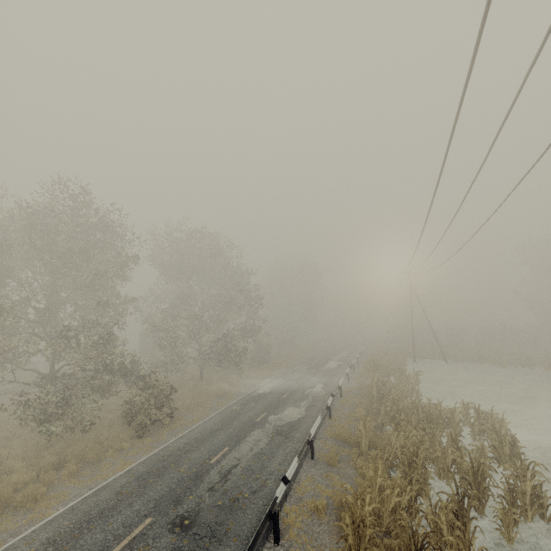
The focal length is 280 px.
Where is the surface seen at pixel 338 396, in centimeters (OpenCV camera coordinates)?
(513, 980, 2233)

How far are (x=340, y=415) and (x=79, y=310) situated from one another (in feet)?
62.9

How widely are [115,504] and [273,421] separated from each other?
9090mm

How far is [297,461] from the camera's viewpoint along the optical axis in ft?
37.5

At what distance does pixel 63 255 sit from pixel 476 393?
106ft

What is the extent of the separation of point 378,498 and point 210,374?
88.8 feet

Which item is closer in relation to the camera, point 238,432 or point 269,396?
point 238,432

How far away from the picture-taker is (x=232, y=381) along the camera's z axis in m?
26.9

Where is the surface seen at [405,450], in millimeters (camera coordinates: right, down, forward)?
(5178, 6956, 10938)

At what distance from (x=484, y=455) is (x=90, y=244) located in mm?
24122

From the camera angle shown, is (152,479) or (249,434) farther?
(249,434)

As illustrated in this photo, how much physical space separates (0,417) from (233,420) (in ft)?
56.7

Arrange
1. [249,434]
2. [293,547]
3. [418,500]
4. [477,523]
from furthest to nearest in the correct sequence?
[249,434], [418,500], [477,523], [293,547]

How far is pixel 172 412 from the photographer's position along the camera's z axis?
17953 millimetres

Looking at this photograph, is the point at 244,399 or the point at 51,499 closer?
the point at 51,499

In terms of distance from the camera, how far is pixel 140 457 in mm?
13719

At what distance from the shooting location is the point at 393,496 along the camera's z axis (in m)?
8.51

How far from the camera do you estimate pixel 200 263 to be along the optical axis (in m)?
29.2

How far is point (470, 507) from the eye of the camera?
793 cm

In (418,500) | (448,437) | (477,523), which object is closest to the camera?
(477,523)
